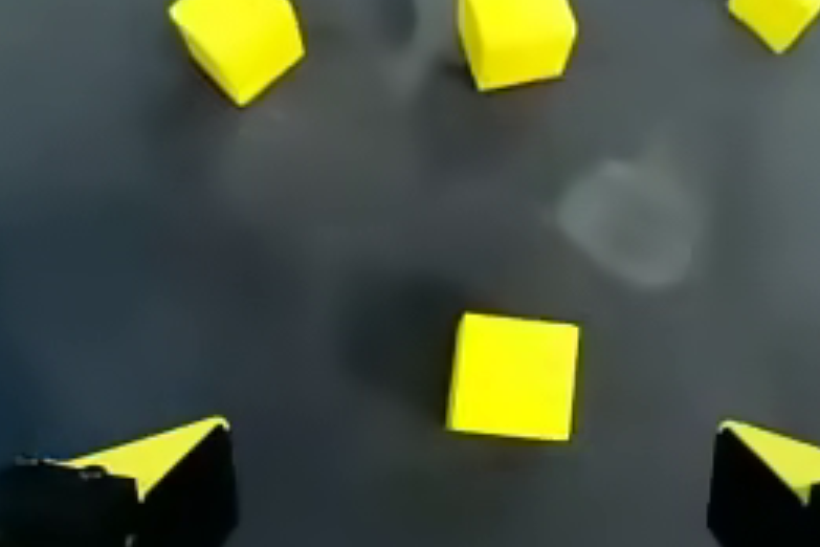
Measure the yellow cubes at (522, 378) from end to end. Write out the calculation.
Actual size ≈ 3.1 cm
Edge pixels: (453, 372), (575, 383)
Size in the image = sqrt((575 - 453)^2 + (383 - 372)^2) = 122 px
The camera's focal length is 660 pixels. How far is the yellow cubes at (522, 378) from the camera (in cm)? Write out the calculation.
Distance from the camera = focal length * actual size / size in the image = 660 * 3.1 / 122 = 16.8 cm
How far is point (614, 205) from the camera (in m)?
0.21
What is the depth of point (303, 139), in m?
0.21
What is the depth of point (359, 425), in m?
0.18
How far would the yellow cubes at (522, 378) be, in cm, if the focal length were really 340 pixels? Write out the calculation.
Distance from the camera = focal length * actual size / size in the image = 340 * 3.1 / 122 = 8.6 cm
